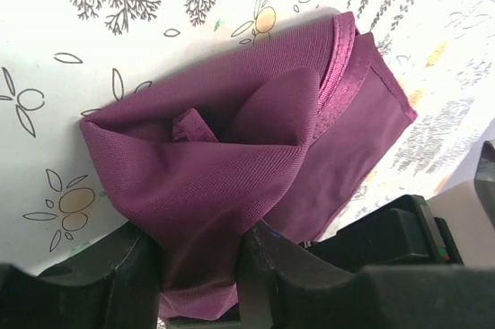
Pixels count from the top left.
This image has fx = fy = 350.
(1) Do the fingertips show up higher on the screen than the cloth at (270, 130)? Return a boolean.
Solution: false
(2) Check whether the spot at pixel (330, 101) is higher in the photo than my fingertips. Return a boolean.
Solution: true
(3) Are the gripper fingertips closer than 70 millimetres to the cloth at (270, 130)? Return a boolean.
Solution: true
